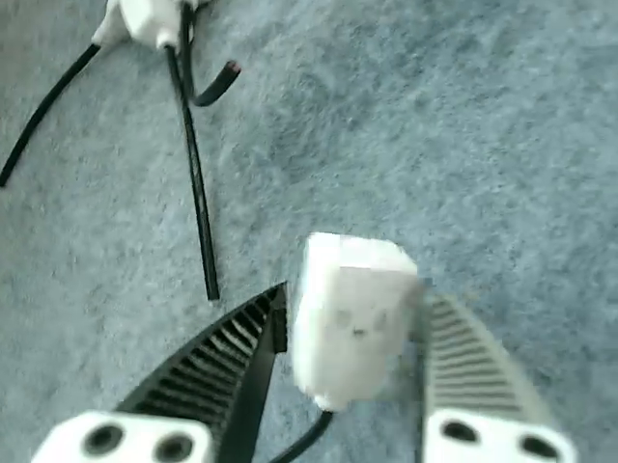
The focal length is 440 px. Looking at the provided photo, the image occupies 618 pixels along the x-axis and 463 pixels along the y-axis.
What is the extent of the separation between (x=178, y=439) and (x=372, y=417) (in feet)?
0.359

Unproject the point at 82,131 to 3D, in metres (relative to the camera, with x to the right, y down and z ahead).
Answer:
(-0.126, -0.055, 0.254)

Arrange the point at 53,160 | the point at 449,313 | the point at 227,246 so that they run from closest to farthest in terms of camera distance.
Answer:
the point at 449,313 < the point at 227,246 < the point at 53,160

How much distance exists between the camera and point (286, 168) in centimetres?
19.3

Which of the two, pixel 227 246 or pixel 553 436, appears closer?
pixel 553 436

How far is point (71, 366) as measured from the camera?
231 millimetres

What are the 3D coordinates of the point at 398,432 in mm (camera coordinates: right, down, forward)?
(35, 75, 162)

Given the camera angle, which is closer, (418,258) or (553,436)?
(553,436)

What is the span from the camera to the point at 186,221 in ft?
0.708

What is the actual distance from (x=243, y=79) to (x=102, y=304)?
13.5cm

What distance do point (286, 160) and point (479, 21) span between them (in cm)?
9.2

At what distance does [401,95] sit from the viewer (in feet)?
0.572

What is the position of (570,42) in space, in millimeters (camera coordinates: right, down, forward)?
(92, -63, 151)

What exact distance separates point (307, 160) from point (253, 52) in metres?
0.061

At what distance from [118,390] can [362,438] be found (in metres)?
0.125

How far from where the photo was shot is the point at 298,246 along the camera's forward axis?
187 millimetres

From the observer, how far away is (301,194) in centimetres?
18.9

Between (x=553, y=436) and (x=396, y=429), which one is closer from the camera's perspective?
(x=553, y=436)

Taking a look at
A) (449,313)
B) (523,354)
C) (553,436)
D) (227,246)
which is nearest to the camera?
(553,436)

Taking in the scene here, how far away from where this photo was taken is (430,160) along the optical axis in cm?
16.8

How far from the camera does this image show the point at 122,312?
0.225 metres

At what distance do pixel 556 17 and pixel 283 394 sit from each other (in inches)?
6.87

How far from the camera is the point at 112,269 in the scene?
0.759 ft
